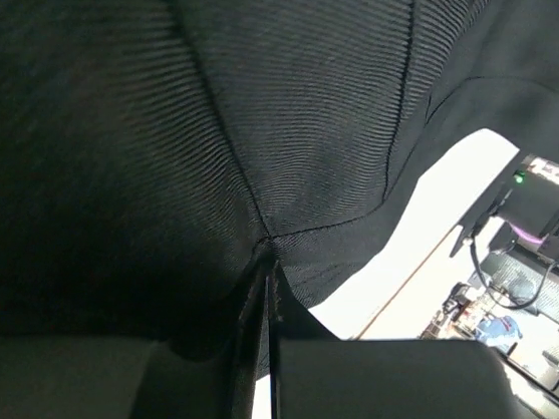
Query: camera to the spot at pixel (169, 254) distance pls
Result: Roughly 0.107m from the viewpoint.
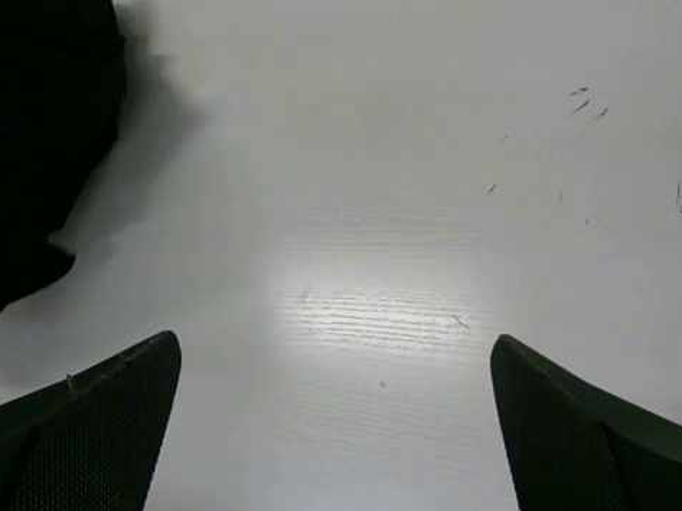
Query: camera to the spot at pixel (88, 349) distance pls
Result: Roughly 0.524m from the viewpoint.
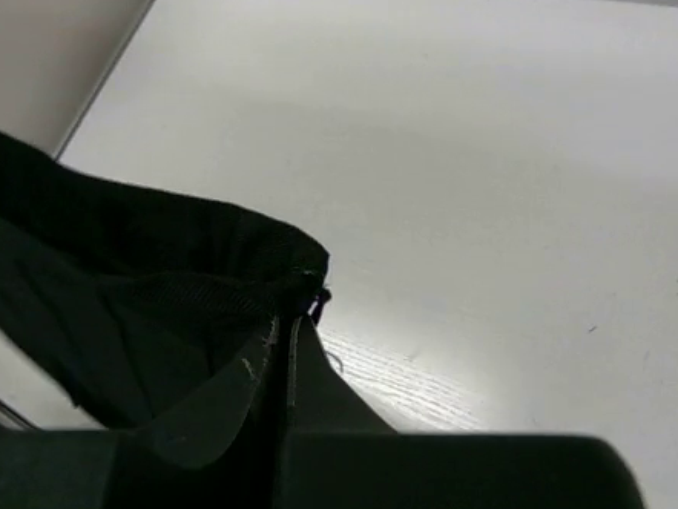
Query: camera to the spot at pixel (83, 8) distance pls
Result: Roughly 0.901m from the viewpoint.
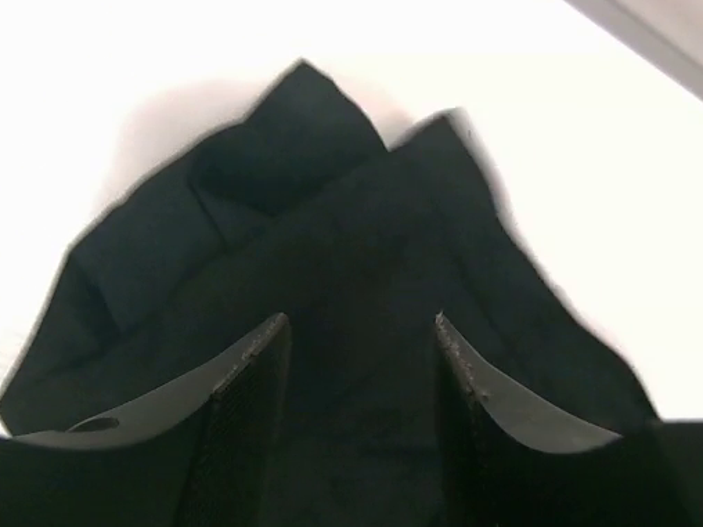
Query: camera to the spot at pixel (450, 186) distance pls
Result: Roughly 0.304m from the viewpoint.
